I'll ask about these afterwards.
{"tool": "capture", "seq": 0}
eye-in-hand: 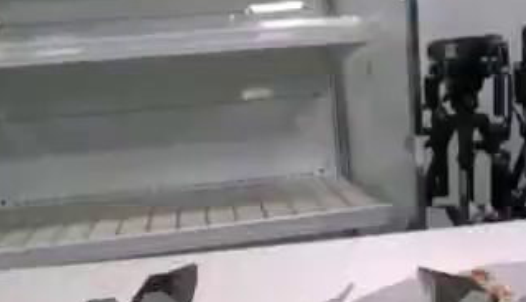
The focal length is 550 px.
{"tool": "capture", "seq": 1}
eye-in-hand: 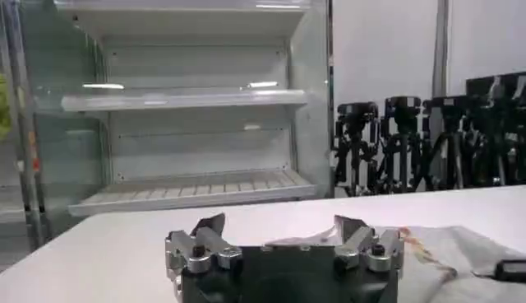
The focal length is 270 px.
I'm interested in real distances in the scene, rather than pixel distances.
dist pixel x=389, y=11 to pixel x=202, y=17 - 127 centimetres
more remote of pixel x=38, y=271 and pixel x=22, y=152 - pixel x=22, y=152
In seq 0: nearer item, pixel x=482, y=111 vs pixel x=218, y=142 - pixel x=482, y=111
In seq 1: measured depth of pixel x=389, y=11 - 171 centimetres
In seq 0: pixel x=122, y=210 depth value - 121 centimetres
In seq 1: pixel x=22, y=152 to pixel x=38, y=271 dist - 58 centimetres
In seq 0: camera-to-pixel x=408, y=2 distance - 94 centimetres
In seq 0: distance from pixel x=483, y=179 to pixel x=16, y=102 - 110 centimetres
